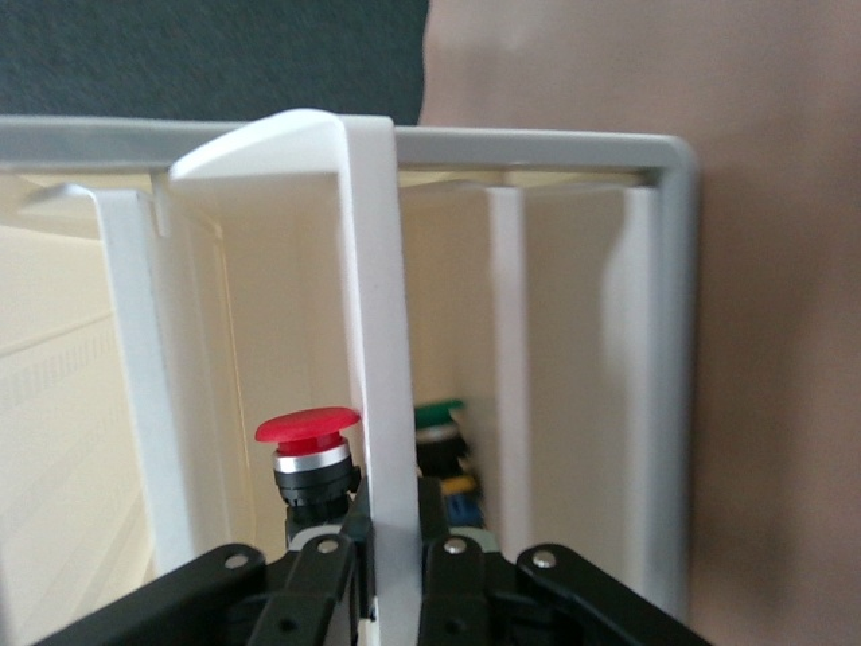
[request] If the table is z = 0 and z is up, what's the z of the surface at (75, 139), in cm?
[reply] 23.2 centimetres
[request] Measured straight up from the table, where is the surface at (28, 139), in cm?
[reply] 24.3 centimetres
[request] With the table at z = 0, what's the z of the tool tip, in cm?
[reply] 14.9 centimetres
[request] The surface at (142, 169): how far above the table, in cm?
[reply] 21.6 centimetres
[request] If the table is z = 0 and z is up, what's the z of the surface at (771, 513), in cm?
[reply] 0.0 centimetres
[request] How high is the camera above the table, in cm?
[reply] 18.2 centimetres
